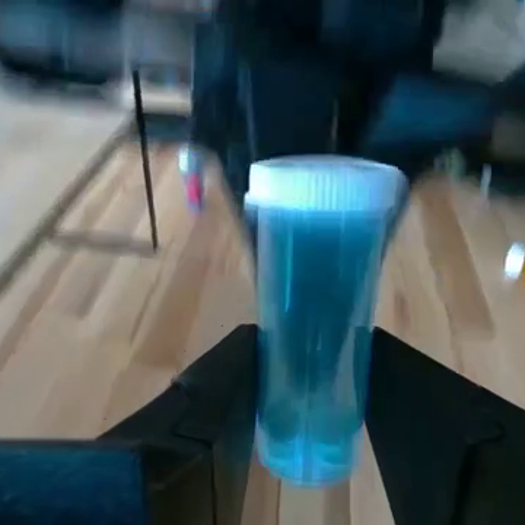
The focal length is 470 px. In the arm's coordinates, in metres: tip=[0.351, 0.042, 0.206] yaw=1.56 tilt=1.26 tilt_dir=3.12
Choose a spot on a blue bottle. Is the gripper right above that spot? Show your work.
Blue bottle: pixel (312, 315)
Going straight down, the gripper lands at: (316, 348)
Gap right in the picture ≈ -0.004 m
Gap up in the picture ≈ -0.010 m (as if seen from straight overhead; perspective puts the point's pixel above the landing spot)
Picture right, in the arm's axes = (cos(yaw), sin(yaw)) = (cos(1.56), sin(1.56)) = (0.011, 1.000)
Picture up, in the arm's axes = (-sin(yaw), cos(yaw)) = (-1.000, 0.011)
Move = gap right × picture right + gap up × picture up = -0.004 × (0.011, 1.000) + (-0.010) × (-1.000, 0.011) = (0.010, -0.004) m
Target = tip + move = (0.351, 0.042) + (0.010, -0.004) = (0.361, 0.038) m
Length of the move = √(0.010² + (-0.004)²) = 0.011 m
Lined up (within 0.02 m)? 0.011 < 0.02, so yes
